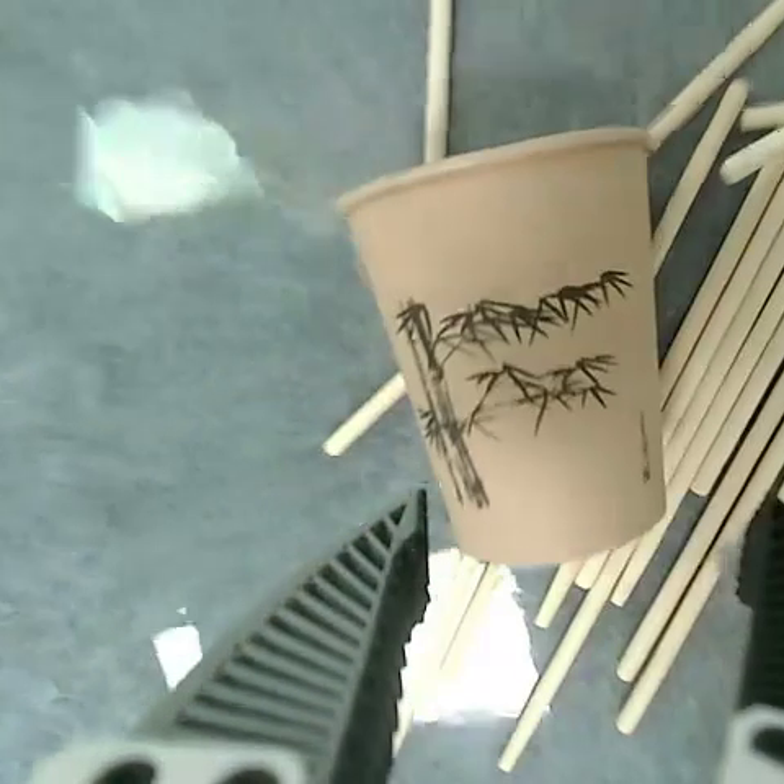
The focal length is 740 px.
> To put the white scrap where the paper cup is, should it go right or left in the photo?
right
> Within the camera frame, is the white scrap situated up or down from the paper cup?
up
